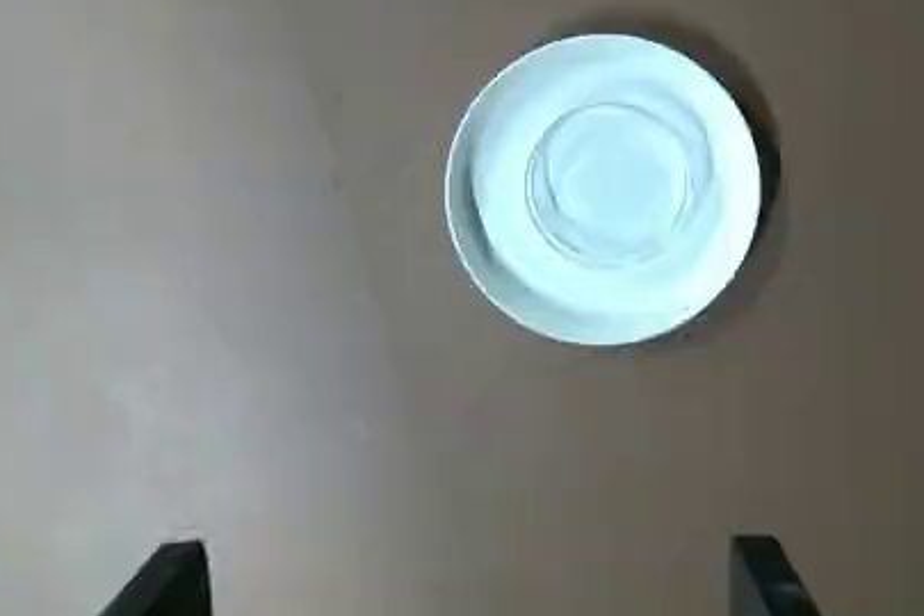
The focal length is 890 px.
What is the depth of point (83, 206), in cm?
55.8
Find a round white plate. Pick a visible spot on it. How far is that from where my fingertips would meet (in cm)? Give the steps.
Where the fingertips would meet: at (479, 546), depth ≈ 15.6 cm
Round white plate: at (603, 185), depth ≈ 53.7 cm
Forward = object depth - fingertip depth = 53.7 - 15.6 = 38.1 cm
Right of the fingertips ≈ 5.4 cm
Down from the fingertips ≈ -8.5 cm
Straight-line distance = √(forward² + right² + down²) = √(38.1² + 5.4² + (-8.5)²) = 39.4 cm
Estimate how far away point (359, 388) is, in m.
0.57
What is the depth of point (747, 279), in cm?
54.9
